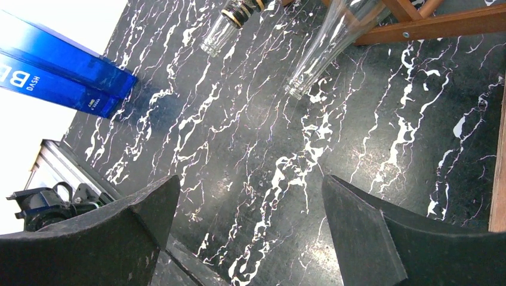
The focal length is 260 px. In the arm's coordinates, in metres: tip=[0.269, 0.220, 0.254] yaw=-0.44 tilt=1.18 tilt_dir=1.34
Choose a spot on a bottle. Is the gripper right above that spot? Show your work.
Bottle: pixel (354, 16)
Spot straight below the gripper: (327, 198)
Error right in the image ≈ 0.065 m
Error up in the image ≈ 0.200 m
Image right, in the arm's axes = (cos(yaw), sin(yaw)) = (cos(-0.44), sin(-0.44)) = (0.905, -0.426)
Image up, in the arm's axes = (-sin(yaw), cos(yaw)) = (0.426, 0.905)
Move = error right × image right + error up × image up = 0.065 × (0.905, -0.426) + 0.200 × (0.426, 0.905) = (0.144, 0.153) m
Goal = tip + move = (0.269, 0.220) + (0.144, 0.153) = (0.413, 0.373) m
Distance to move = √(0.144² + 0.153²) = 0.210 m
Lined up (within 0.02 m)? 0.210 ≥ 0.02, so no
